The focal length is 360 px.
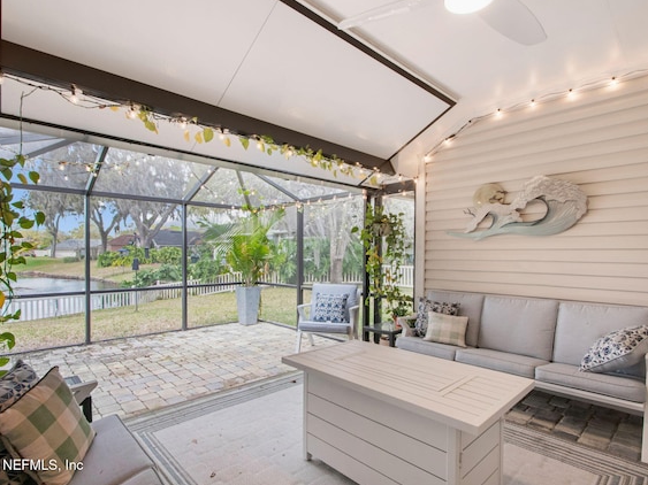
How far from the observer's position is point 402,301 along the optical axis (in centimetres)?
466

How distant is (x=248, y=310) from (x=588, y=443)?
5.11 meters

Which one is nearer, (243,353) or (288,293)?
(243,353)

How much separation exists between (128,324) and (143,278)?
760 millimetres

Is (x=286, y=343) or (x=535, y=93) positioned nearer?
(x=535, y=93)

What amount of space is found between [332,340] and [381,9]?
459cm

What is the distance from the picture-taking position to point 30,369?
1.79 meters

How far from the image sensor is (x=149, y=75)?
254 cm

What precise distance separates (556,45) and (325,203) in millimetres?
3590

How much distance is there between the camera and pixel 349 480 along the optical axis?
7.09ft

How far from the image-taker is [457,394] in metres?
1.88

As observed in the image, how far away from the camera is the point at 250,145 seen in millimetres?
3630

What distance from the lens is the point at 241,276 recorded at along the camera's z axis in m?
6.77

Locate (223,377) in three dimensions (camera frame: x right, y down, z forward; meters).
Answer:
(-1.08, 1.46, 3.84)

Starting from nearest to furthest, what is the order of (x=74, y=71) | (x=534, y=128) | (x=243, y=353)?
(x=74, y=71), (x=534, y=128), (x=243, y=353)

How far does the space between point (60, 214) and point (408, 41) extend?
4.97 meters

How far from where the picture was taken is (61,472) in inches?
56.9

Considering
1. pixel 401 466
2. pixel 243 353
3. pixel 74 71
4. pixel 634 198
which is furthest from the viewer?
pixel 243 353

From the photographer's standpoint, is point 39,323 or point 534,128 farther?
point 39,323

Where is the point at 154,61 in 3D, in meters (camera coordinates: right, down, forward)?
(-1.16, -1.24, 2.44)

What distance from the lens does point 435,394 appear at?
187cm

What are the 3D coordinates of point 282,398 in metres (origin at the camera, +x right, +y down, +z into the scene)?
(-0.39, 1.46, 3.33)

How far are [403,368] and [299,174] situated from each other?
113 inches
